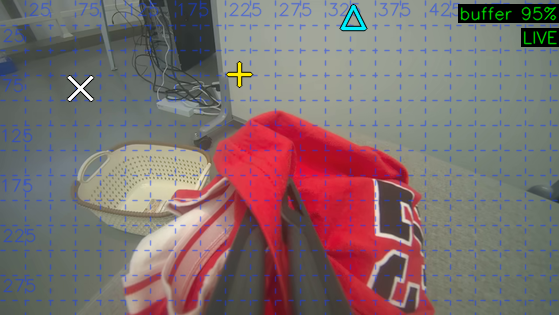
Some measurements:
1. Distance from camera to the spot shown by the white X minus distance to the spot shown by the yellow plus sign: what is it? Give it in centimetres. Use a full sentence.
The depth of the spot shown by the white X minus the depth of the spot shown by the yellow plus sign comes out to 51.0 cm.
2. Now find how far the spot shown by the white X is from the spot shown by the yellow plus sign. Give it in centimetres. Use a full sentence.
The spot shown by the yellow plus sign and the spot shown by the white X sit about 119.7 cm from each other.
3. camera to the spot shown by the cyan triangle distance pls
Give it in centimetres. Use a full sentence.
The z-distance from the camera to the spot shown by the cyan triangle is 47.3 cm.
